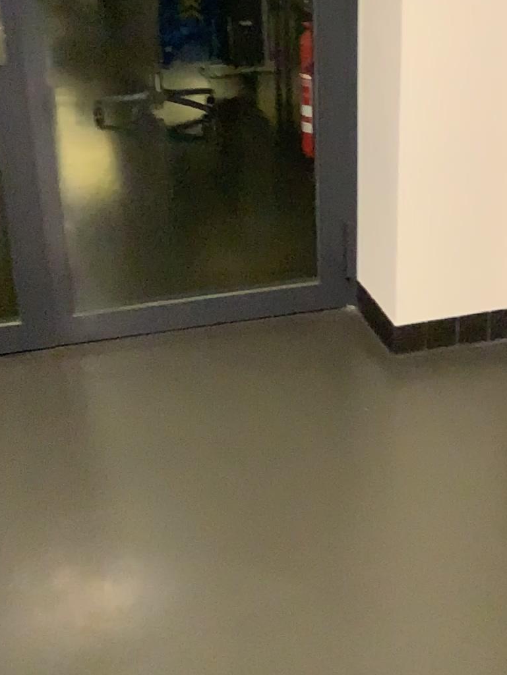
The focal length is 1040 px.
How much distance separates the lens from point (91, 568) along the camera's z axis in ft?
7.19

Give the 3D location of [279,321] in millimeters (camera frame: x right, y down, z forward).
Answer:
(79, -49, 3149)

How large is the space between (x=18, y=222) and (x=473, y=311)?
1321 mm

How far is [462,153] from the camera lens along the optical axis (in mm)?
2773

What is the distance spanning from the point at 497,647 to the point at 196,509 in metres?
0.72

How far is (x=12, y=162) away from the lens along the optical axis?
2.83 meters

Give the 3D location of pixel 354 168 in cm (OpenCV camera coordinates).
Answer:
(30, -50, 304)

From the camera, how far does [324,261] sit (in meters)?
3.25

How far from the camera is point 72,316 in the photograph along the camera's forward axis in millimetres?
3078

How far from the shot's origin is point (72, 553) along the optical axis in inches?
87.9

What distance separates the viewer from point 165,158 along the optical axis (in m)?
4.40

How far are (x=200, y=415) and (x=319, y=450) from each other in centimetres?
34

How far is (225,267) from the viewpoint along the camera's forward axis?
345 cm

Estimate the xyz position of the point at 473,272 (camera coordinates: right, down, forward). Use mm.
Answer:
(624, -186, 2963)

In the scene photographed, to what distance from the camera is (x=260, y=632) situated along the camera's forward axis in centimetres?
201
